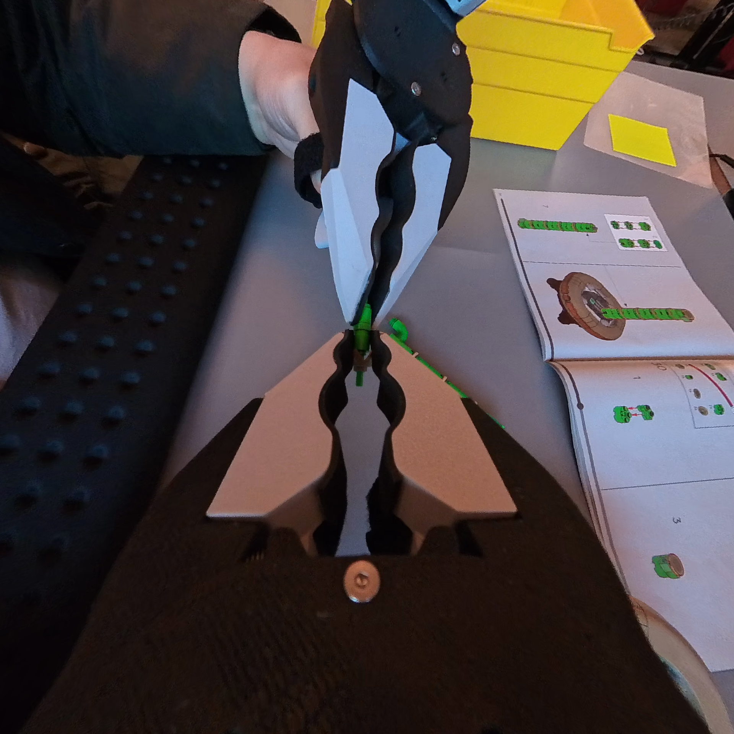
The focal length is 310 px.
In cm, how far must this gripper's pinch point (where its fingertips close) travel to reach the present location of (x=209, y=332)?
13.3

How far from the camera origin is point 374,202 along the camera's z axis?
0.458 ft

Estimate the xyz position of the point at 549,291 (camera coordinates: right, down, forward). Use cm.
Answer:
(16.0, -6.6, 27.0)

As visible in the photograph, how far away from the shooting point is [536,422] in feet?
0.73

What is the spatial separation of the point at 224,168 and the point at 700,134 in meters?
0.59

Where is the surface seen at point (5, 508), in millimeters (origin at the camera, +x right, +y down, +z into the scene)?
(-180, 70, 153)

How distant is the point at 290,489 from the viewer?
0.07 meters

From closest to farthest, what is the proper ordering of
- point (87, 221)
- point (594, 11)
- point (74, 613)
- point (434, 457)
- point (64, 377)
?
1. point (434, 457)
2. point (74, 613)
3. point (64, 377)
4. point (87, 221)
5. point (594, 11)

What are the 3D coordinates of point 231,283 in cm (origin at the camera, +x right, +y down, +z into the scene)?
(-10.7, -6.6, 24.3)

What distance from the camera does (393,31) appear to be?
0.14 m

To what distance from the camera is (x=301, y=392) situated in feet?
0.32

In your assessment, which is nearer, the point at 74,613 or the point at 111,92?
the point at 74,613

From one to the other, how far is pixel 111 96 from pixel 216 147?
0.246 ft

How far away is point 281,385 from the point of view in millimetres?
102

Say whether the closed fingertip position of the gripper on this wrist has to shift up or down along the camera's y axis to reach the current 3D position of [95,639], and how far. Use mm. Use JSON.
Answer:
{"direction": "down", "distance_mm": 55}

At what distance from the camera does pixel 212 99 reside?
0.731 ft

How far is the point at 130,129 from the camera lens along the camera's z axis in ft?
0.81

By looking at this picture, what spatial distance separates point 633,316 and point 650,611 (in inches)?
8.83

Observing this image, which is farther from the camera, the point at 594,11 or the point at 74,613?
the point at 594,11

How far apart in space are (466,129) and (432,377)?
0.15 metres

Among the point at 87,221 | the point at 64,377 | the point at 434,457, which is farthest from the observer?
the point at 87,221

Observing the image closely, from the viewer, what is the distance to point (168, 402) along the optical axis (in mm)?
188

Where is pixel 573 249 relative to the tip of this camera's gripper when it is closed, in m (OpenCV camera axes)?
(0.200, -0.100, 0.142)

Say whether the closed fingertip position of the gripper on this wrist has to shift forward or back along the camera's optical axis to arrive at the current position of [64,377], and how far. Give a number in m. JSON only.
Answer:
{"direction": "forward", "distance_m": 0.028}

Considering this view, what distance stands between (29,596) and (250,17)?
0.35 meters

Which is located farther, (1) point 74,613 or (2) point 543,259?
(2) point 543,259

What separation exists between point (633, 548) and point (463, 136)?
26.9cm
